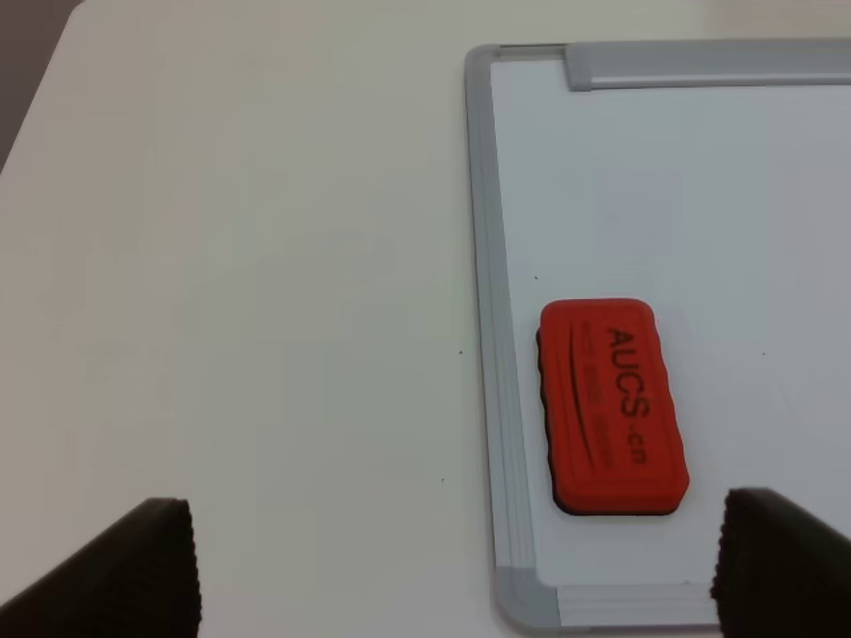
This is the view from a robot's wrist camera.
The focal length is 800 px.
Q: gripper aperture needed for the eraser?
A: Probably around 5.6 cm.
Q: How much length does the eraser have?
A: It measures roughly 10.5 cm.
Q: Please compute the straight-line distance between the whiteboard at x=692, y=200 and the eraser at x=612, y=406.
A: About 17.6 cm, straight-line.
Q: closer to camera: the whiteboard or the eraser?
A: Looks like the eraser.
